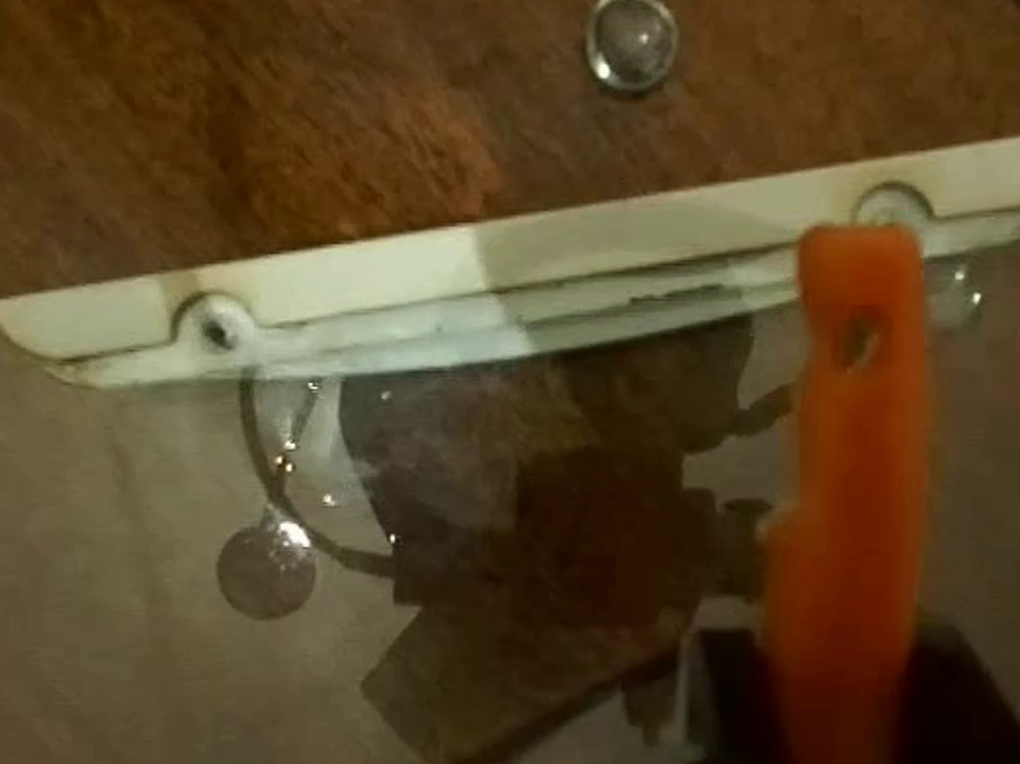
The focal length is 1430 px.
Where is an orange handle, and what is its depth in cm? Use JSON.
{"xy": [849, 534], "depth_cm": 15.0}
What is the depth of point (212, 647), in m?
0.29
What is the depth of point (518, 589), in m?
0.29
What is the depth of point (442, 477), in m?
0.29
